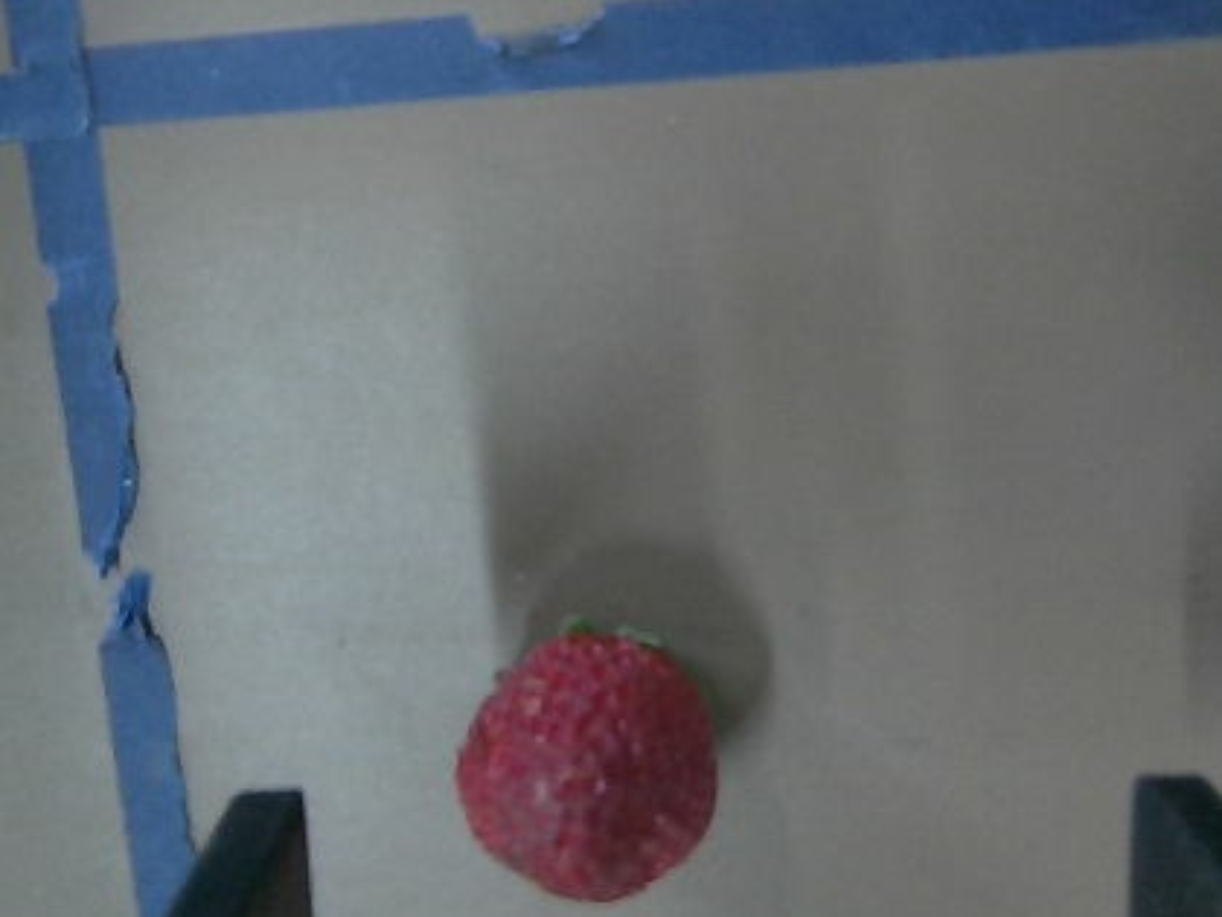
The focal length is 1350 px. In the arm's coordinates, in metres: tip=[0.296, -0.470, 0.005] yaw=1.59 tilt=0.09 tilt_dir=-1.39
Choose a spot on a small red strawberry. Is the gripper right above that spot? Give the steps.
Small red strawberry: at (589, 752)
Going straight down, the gripper lands at: (711, 814)
Offset right in the picture ~ -0.014 m
Offset up in the picture ~ 0.011 m
Picture right, in the arm's axes = (cos(yaw), sin(yaw)) = (cos(1.59), sin(1.59)) = (-0.019, 1.000)
Picture up, in the arm's axes = (-sin(yaw), cos(yaw)) = (-1.000, -0.019)
Move = offset right * picture right + offset up * picture up = -0.014 * (-0.019, 1.000) + 0.011 * (-1.000, -0.019) = (-0.011, -0.014) m
Goal = tip + move = (0.296, -0.470) + (-0.011, -0.014) = (0.285, -0.484) m
Distance to move = sqrt((-0.011)**2 + (-0.014)**2) = 0.018 m
Lined up (within 0.02 m)? 0.018 < 0.02, so yes
